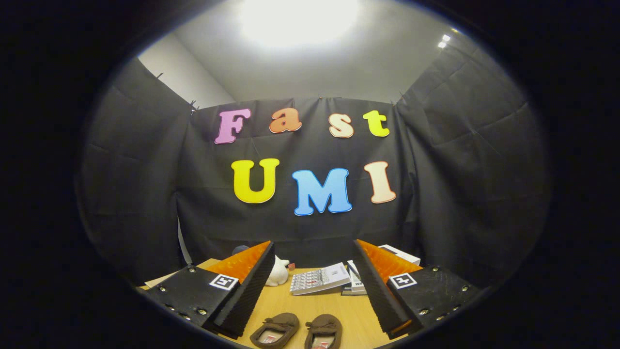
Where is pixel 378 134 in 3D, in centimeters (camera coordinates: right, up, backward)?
(48.8, 40.3, -109.4)

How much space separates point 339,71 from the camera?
1.746 m

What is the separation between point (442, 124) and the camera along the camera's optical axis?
0.677 meters

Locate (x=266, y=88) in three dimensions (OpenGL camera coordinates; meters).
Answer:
(-0.772, 1.715, -2.086)

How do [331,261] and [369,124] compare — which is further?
[369,124]

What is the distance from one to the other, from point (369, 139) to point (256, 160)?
2.697 ft

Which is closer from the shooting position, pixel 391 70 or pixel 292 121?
pixel 292 121

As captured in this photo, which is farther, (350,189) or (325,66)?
(325,66)

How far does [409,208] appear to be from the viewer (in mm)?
939

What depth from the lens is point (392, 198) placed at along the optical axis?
3.188ft

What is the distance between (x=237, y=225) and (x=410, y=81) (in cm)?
301.9

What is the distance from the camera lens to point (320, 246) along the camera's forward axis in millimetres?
903

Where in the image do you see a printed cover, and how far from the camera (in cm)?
[319,278], 52.9 cm

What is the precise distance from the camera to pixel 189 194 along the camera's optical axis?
0.895 m

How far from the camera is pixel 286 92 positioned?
2208mm

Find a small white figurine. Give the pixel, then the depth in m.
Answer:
[278,273], 0.574 m

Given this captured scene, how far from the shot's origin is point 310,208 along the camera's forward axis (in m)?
0.958

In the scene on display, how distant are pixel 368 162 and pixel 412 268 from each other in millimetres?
1025

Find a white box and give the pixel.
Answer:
(400, 254)

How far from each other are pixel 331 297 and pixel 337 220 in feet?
1.824
